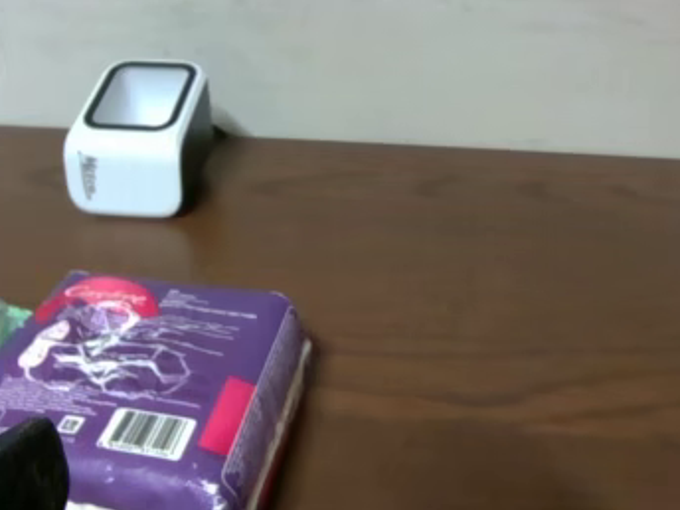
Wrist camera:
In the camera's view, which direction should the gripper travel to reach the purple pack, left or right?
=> Left
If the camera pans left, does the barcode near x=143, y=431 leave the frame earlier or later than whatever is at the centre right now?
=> Later
